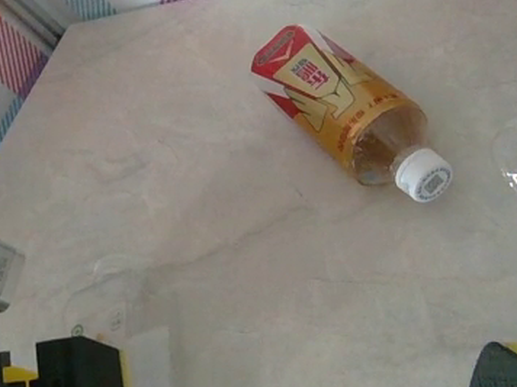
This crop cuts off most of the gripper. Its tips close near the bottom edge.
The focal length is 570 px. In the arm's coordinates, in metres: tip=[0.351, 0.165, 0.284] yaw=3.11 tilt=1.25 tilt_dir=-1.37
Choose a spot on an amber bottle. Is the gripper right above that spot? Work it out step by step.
Amber bottle: pixel (340, 109)
Spot straight below the gripper: below the picture
Offset right in the picture ≈ -0.012 m
Offset up in the picture ≈ 0.243 m
Picture right, in the arm's axes = (cos(yaw), sin(yaw)) = (cos(3.11), sin(3.11)) = (-1.000, 0.032)
Picture up, in the arm's axes = (-sin(yaw), cos(yaw)) = (-0.032, -1.000)
Move = offset right · picture right + offset up · picture up = -0.012 · (-1.000, 0.032) + 0.243 · (-0.032, -1.000) = (0.004, -0.243) m
New position = tip + move = (0.351, 0.165) + (0.004, -0.243) = (0.355, -0.078) m
Distance to move = √(0.004² + (-0.243)²) = 0.243 m
Lined up (within 0.02 m)? 0.243 ≥ 0.02, so no
